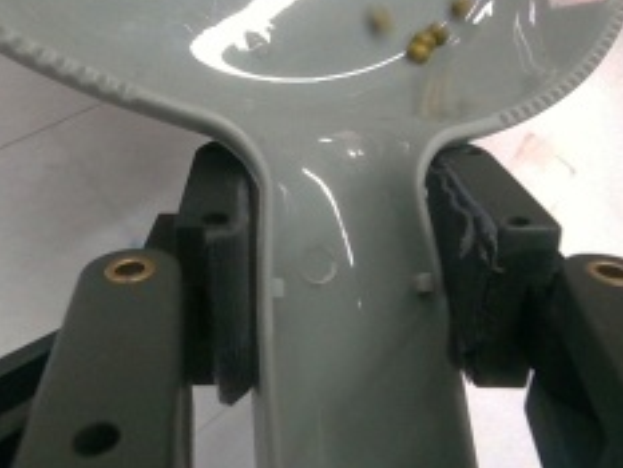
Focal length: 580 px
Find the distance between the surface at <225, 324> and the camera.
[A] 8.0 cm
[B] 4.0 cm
[A] 8.0 cm
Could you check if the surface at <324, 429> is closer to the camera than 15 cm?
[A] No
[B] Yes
[B] Yes
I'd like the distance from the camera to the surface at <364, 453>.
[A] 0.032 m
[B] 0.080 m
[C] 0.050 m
[B] 0.080 m
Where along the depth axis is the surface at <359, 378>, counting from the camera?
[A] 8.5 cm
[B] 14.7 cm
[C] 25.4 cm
[A] 8.5 cm
